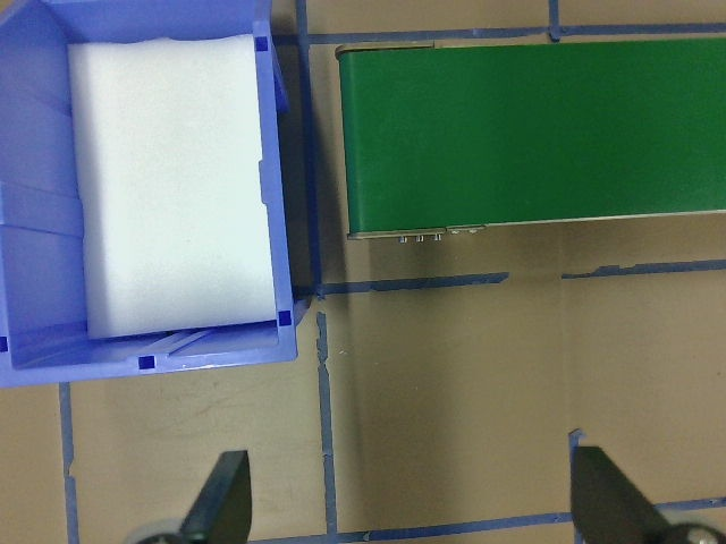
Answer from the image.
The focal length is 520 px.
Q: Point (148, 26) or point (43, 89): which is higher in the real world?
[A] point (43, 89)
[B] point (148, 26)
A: A
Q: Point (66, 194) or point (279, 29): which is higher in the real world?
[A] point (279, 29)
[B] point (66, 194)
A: B
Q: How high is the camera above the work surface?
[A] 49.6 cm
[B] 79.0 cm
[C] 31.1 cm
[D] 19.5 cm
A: A
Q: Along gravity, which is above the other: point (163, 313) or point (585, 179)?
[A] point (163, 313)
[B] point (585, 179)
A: B
